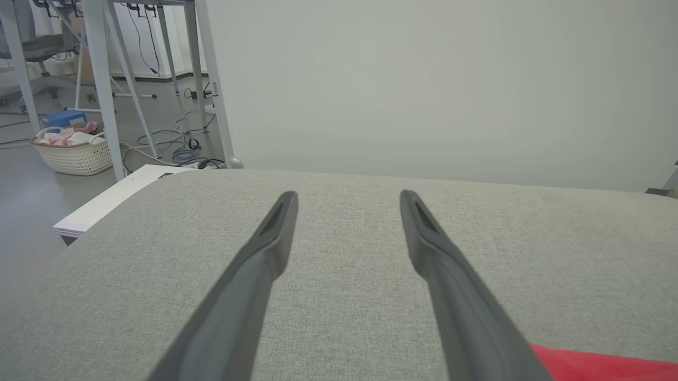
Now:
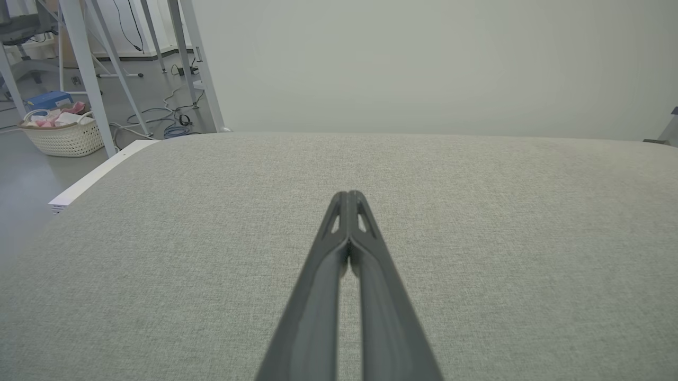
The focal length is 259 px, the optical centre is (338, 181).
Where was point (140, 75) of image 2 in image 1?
[153, 96]
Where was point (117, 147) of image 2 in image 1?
[125, 168]
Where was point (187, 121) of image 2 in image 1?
[196, 145]
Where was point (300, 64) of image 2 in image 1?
[311, 104]
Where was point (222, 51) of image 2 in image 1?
[237, 88]
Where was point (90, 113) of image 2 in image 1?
[102, 133]
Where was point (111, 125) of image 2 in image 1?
[121, 145]
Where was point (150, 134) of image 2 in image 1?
[159, 156]
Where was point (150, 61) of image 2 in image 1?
[165, 82]
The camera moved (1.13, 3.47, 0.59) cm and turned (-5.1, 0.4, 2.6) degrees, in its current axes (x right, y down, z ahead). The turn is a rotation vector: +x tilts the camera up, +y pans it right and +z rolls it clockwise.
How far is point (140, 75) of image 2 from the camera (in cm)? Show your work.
Same point in image 1: (153, 96)
Lens distortion: too large to triangulate
Depth by eye: about 213.7 cm
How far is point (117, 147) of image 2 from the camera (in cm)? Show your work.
Same point in image 1: (125, 168)
Lens distortion: too large to triangulate
Depth by eye: about 116.2 cm
